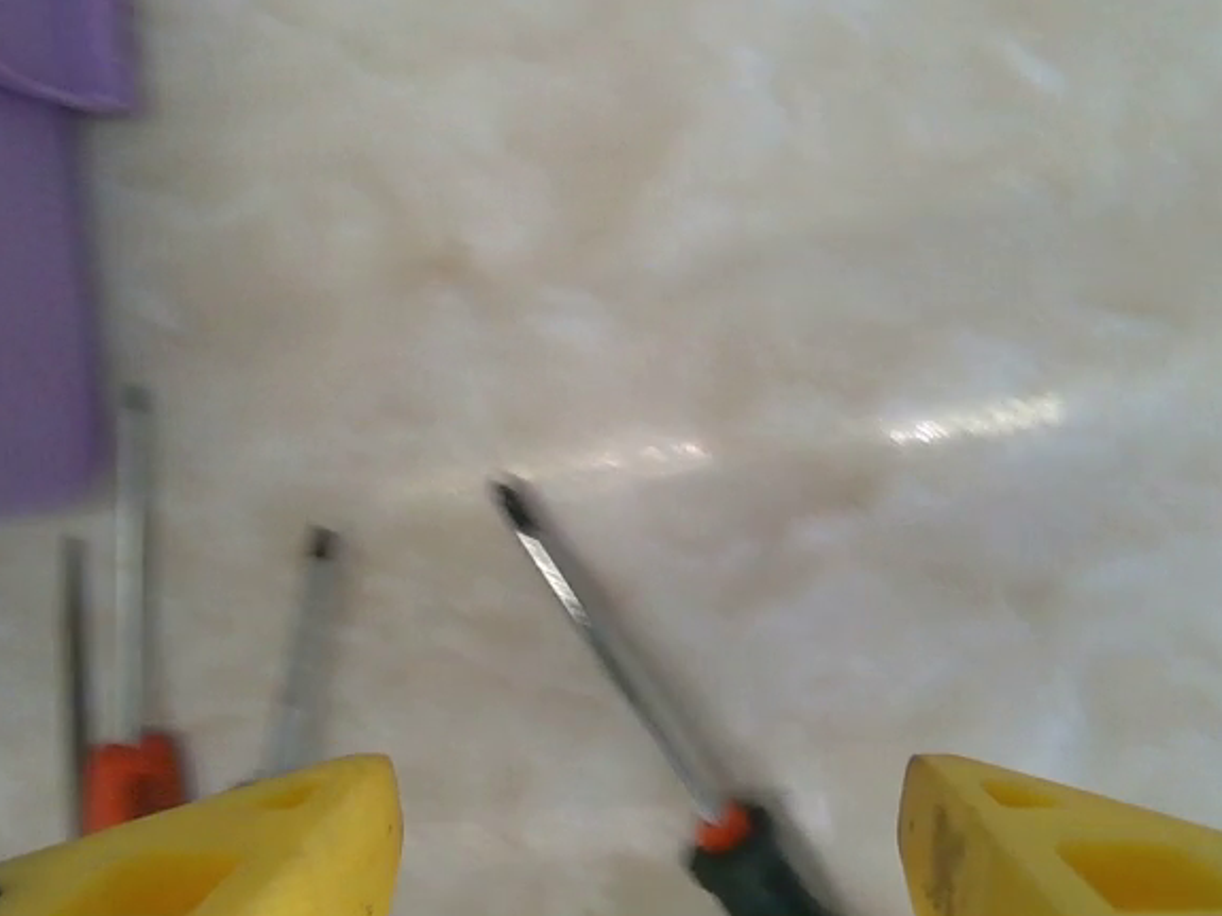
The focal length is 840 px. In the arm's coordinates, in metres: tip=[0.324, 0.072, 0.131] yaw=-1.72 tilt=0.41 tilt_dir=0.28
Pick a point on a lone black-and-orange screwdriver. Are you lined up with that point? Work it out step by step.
Lone black-and-orange screwdriver: at (676, 759)
Going straight down, the gripper lands at: (729, 583)
Offset right in the image: about -0.013 m
Offset up in the image: about -0.047 m
Image right, in the arm's axes = (cos(yaw), sin(yaw)) = (cos(-1.72), sin(-1.72)) = (-0.149, -0.989)
Image up, in the arm's axes = (-sin(yaw), cos(yaw)) = (0.989, -0.149)
Move = offset right * image right + offset up * image up = -0.013 * (-0.149, -0.989) + (-0.047) * (0.989, -0.149) = (-0.045, 0.020) m
Goal = tip + move = (0.324, 0.072) + (-0.045, 0.020) = (0.279, 0.092) m
Distance to move = sqrt((-0.045)^2 + 0.020^2) = 0.049 m
Lined up (within 0.02 m)? 0.049 >= 0.02, so no
